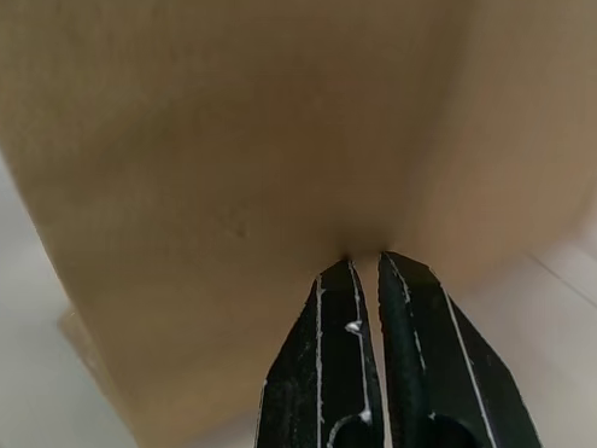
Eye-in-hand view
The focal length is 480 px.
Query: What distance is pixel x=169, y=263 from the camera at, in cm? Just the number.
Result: 8.0
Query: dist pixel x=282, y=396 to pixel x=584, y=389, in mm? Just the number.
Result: 135
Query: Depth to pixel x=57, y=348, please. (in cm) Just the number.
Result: 16.0
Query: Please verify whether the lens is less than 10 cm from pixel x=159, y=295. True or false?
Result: true
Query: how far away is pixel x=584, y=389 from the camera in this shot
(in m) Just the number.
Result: 0.152
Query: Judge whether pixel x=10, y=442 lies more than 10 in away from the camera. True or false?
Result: false
